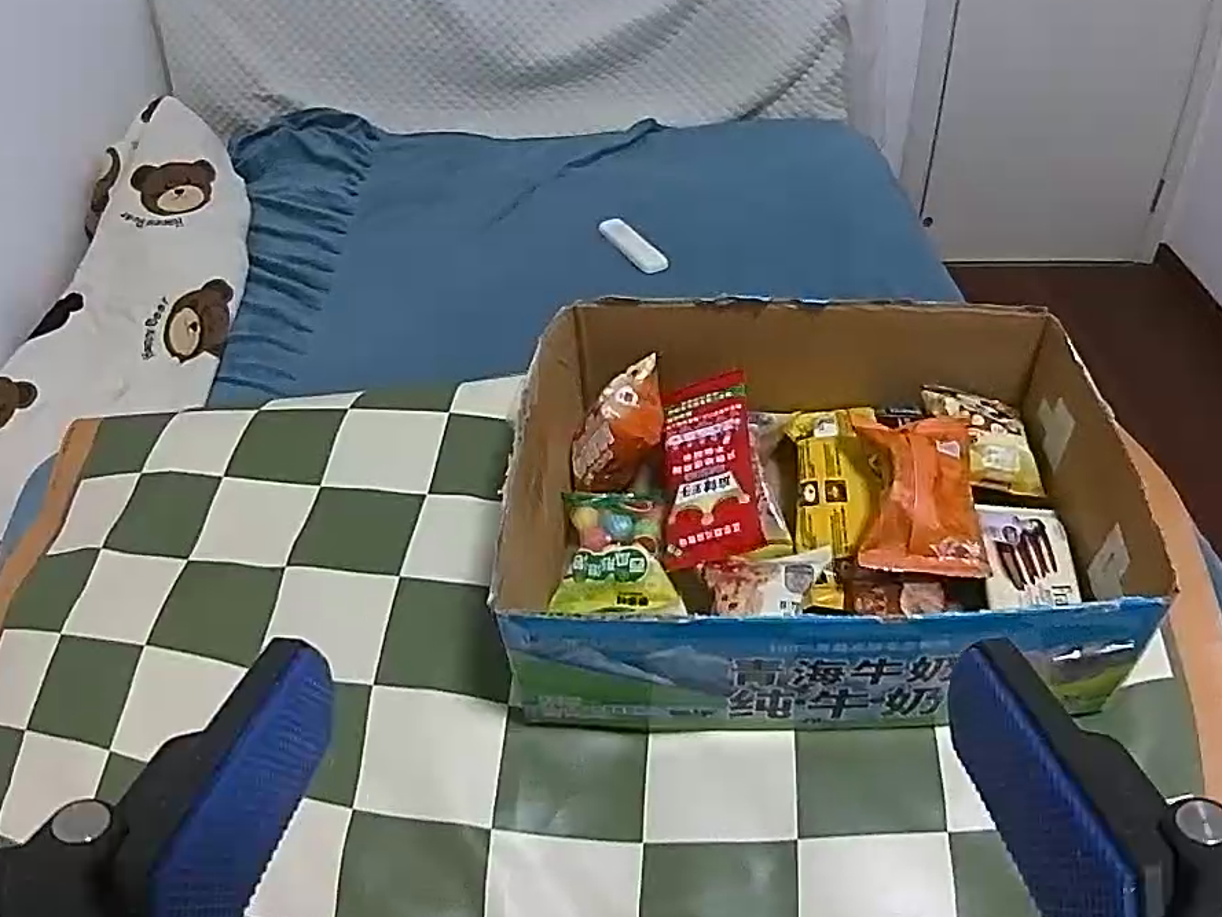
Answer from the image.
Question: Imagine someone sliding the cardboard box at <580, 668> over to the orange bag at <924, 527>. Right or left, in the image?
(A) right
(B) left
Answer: A

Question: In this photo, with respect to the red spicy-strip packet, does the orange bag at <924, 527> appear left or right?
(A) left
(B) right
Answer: B

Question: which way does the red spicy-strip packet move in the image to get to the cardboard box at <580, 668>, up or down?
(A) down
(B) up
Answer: A

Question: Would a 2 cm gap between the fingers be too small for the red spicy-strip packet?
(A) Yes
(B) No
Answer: A

